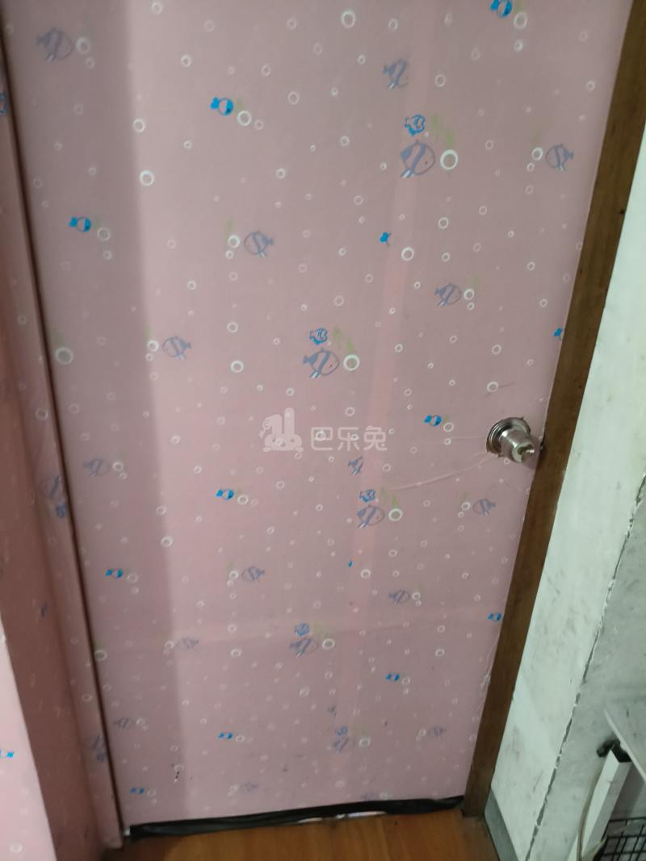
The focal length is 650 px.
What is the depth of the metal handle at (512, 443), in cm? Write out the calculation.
Opposite edges: (486, 441), (538, 441)
Actual span: about 8.2 cm
Apparent span = 538 - 486 = 52 px
Depth = focal length * actual span / apparent span = 650 * 8.2 / 52 = 102.5 cm
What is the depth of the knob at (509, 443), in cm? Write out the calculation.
Opposite edges: (486, 442), (539, 442)
Actual span: about 8.3 cm
Apparent span = 539 - 486 = 53 px
Depth = focal length * actual span / apparent span = 650 * 8.3 / 53 = 101.8 cm
